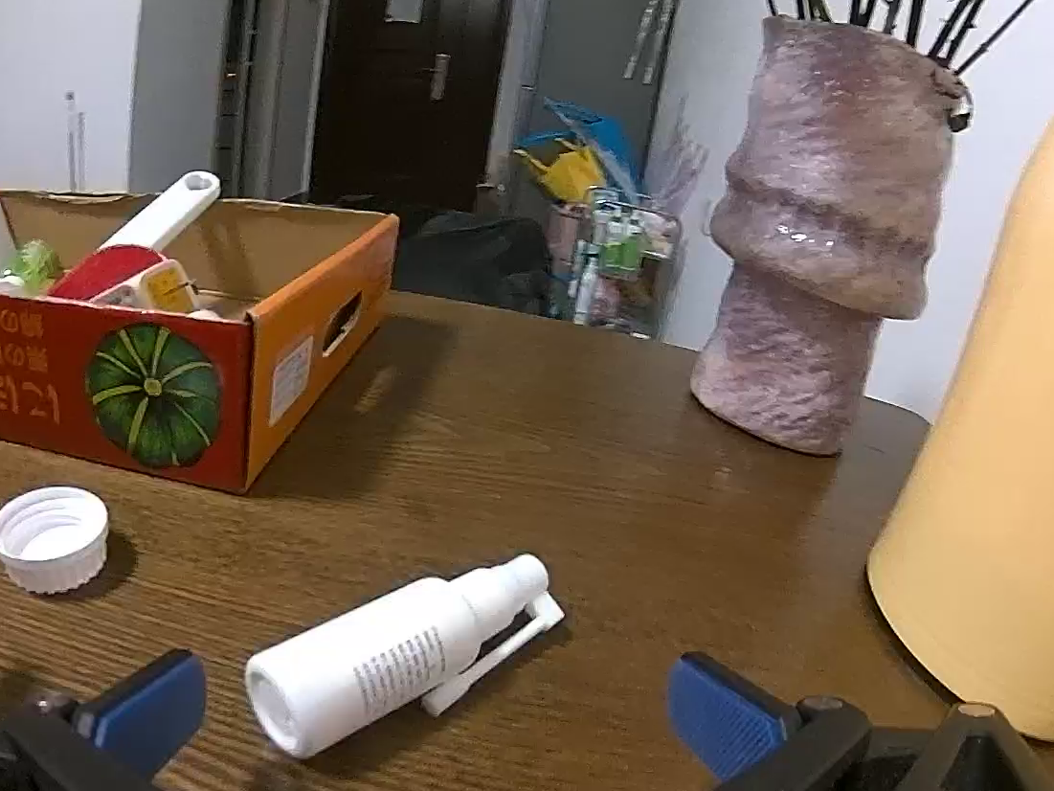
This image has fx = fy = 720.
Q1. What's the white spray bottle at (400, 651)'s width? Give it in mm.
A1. Looks like 36 mm.

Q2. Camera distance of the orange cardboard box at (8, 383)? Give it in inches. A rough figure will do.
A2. It's 10 in away.

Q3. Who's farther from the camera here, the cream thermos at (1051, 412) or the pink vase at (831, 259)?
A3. The pink vase.

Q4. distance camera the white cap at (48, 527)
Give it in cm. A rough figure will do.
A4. It's roughly 21 cm from the lens.

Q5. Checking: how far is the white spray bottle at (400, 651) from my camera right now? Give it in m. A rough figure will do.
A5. Maybe 0.17 m.

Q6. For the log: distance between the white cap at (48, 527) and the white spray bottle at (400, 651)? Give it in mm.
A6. ~127 mm

